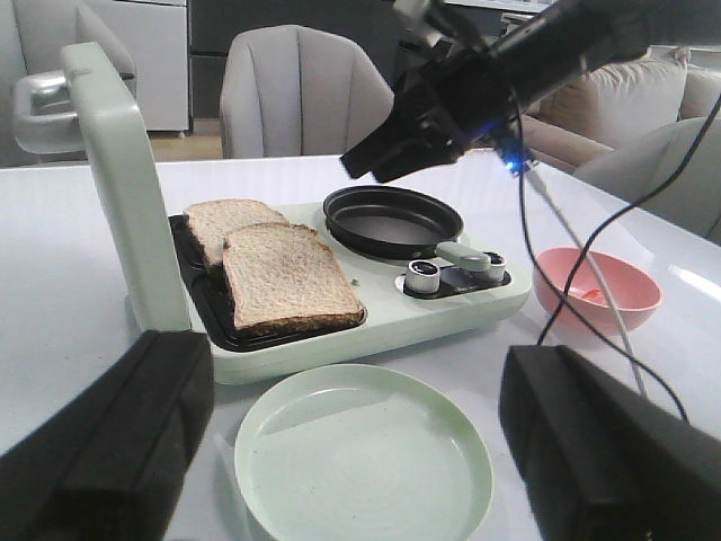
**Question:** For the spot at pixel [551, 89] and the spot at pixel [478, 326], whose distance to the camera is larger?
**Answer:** The spot at pixel [478, 326]

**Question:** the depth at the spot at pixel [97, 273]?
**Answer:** Roughly 594 mm

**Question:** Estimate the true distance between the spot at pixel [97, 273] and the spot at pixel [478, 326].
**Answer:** Roughly 403 mm

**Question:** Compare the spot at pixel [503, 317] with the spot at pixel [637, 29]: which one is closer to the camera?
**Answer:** The spot at pixel [637, 29]

